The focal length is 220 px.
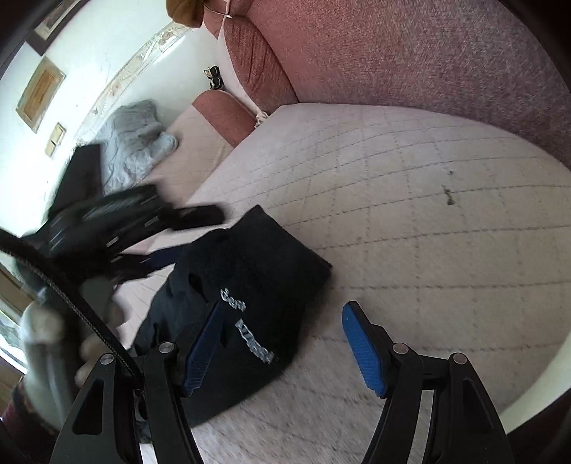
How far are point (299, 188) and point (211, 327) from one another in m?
0.207

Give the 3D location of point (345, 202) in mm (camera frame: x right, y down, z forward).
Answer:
(61, -41, 202)

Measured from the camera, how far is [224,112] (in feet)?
1.859

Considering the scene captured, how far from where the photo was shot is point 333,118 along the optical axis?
330mm

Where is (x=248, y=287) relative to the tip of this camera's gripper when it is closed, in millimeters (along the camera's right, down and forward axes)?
(-23, -8, 17)

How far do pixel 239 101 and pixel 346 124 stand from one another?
0.457 meters

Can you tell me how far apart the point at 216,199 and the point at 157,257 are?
241 millimetres

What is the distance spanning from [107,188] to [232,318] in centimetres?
72.8

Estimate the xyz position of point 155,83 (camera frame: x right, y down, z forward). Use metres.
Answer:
(-0.519, -0.666, 0.605)

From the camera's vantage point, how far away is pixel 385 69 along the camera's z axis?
21.8 cm

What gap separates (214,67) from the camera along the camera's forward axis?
622 millimetres

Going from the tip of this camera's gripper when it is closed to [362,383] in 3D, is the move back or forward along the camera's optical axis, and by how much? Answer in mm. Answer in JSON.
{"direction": "back", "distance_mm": 26}

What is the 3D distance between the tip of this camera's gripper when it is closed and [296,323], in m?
0.023

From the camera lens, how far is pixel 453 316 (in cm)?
9.3

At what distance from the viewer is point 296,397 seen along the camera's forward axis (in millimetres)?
119

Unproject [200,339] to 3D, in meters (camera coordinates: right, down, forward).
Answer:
(-0.034, 0.039, 0.081)

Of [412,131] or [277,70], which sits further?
[277,70]

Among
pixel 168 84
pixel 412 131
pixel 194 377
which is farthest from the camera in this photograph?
pixel 168 84

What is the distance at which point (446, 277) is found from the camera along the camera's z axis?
0.355ft

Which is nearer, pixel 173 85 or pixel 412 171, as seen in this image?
pixel 412 171

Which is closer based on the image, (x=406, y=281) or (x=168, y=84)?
(x=406, y=281)

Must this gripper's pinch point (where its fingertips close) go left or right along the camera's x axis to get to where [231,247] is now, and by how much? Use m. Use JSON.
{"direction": "left", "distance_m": 0.040}

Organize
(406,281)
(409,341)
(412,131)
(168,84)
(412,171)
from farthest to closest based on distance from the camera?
(168,84), (412,131), (412,171), (406,281), (409,341)

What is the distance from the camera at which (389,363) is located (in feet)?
0.215

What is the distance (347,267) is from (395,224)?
0.170 feet

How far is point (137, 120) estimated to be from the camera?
0.580m

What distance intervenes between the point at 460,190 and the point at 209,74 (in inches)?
36.28
